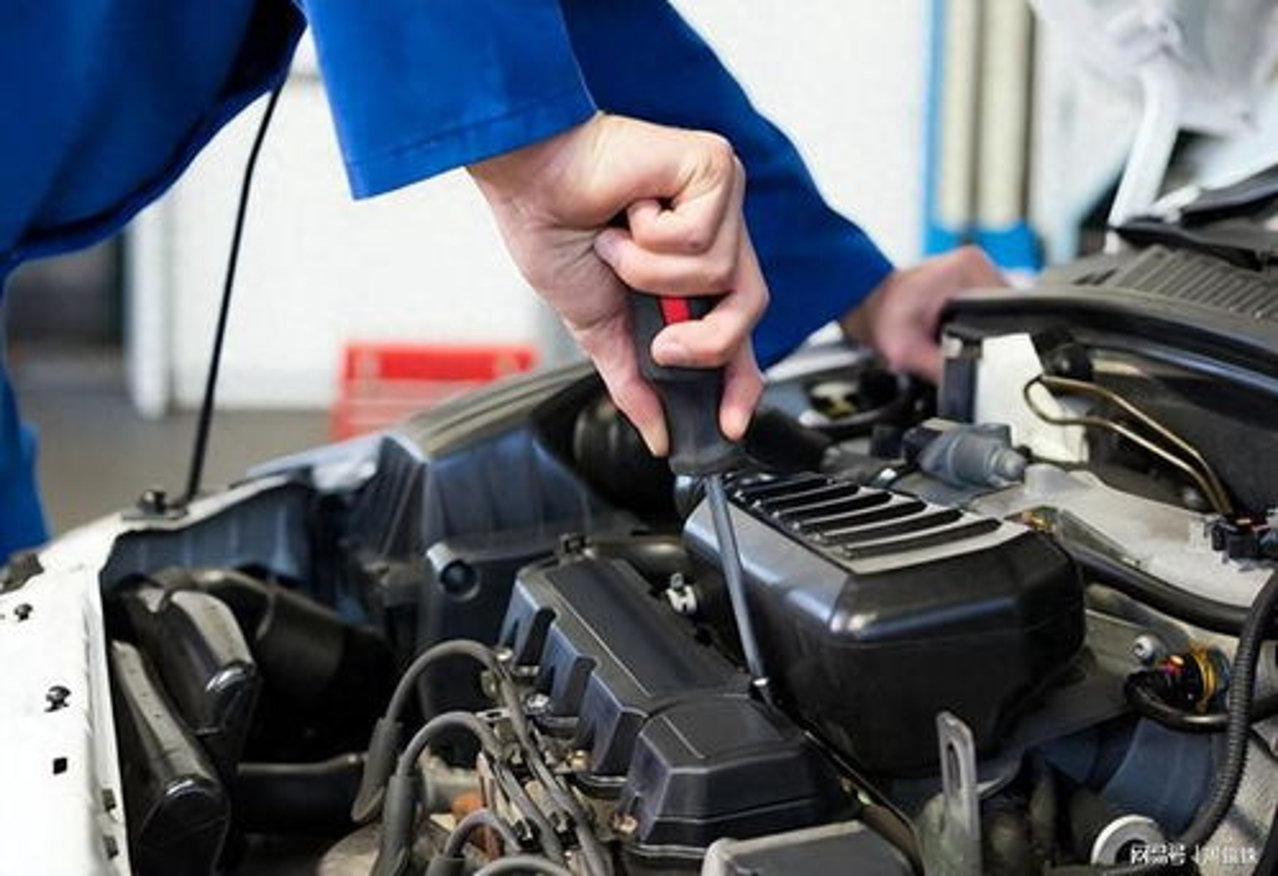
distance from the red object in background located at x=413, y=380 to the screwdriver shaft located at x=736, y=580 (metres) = 3.50
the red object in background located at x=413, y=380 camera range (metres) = 4.75
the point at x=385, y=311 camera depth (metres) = 5.42
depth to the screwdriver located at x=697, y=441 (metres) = 1.29
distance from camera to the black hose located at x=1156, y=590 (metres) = 1.30
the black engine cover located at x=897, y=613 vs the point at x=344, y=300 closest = black engine cover located at x=897, y=613
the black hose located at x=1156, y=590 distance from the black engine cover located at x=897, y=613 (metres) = 0.19
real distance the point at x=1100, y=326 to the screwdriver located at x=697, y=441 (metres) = 0.47
